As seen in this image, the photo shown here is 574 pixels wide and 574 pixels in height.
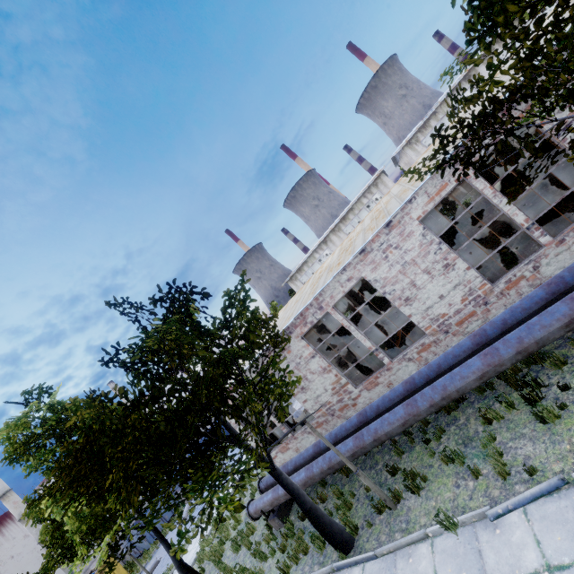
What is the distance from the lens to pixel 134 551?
26.4m

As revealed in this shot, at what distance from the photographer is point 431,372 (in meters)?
8.27

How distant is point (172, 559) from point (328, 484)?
8253 millimetres

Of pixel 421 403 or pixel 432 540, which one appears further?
pixel 421 403

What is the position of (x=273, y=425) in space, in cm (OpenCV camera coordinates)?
(-80, 797, 1652)

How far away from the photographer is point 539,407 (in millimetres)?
6227

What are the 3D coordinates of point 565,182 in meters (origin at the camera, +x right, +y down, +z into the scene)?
(12.66, -4.75, 13.05)

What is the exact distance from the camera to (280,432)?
14914mm

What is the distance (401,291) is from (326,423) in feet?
23.0

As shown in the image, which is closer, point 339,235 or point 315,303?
point 315,303

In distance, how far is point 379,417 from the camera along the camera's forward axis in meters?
9.23

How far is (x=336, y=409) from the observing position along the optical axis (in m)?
12.5

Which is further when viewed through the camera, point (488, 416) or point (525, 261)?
point (525, 261)

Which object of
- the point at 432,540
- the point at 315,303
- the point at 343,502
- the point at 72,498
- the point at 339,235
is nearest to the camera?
the point at 72,498

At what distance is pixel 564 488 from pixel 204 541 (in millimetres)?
17226

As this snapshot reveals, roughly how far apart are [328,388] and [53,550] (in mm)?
11315

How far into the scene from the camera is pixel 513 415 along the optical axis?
21.6 ft

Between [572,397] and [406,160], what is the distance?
31.6m

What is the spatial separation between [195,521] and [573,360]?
22.7m

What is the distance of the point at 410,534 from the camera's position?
20.6 feet

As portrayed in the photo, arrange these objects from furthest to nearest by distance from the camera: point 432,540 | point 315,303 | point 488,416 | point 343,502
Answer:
point 315,303, point 343,502, point 488,416, point 432,540

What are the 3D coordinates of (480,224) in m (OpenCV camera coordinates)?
(12.36, -3.99, 18.36)

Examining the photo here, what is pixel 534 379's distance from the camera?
21.3 ft
